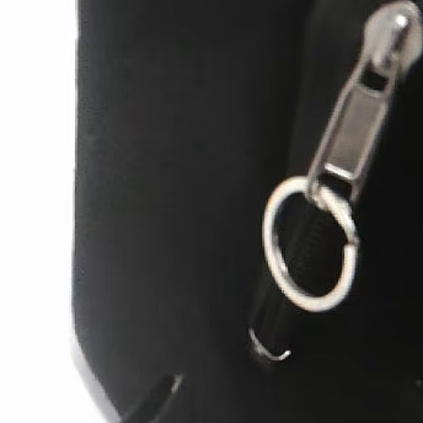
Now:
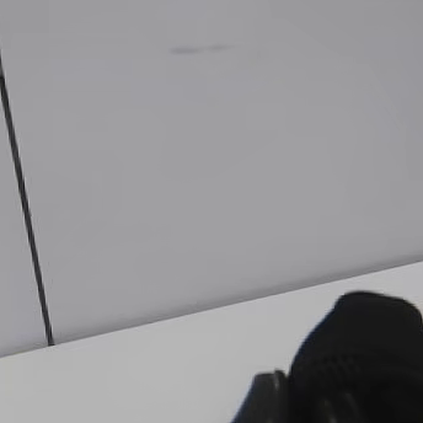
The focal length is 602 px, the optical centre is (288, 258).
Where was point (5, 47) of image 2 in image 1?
out of view
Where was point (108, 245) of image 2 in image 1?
out of view
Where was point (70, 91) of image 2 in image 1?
out of view
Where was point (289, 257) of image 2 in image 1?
out of view
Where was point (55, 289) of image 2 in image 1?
out of view
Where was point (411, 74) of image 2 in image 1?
out of view
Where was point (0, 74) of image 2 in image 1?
out of view
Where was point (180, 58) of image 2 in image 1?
out of view
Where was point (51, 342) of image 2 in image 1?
out of view
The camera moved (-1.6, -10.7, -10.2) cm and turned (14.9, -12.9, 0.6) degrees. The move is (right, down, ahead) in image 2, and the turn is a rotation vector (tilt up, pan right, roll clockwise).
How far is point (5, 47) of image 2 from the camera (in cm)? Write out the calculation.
Same point in image 1: out of view, so can't triangulate
Depth ≈ 42.4 cm
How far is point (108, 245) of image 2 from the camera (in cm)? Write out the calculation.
Same point in image 1: out of view, so can't triangulate
Depth ≈ 52.2 cm
